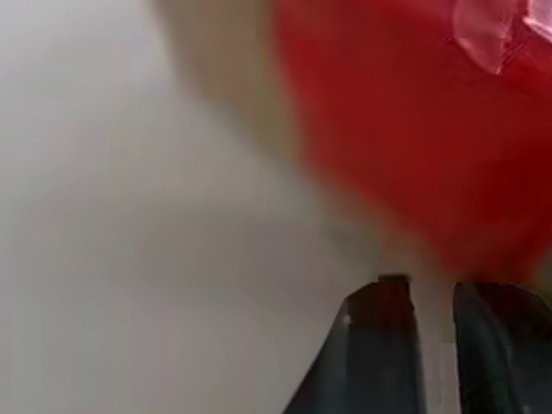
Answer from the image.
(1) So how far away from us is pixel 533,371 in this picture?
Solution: 65 mm.
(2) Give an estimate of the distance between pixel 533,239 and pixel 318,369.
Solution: 27 mm.
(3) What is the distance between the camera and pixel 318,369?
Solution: 72 mm.
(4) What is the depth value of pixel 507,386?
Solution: 65 mm.
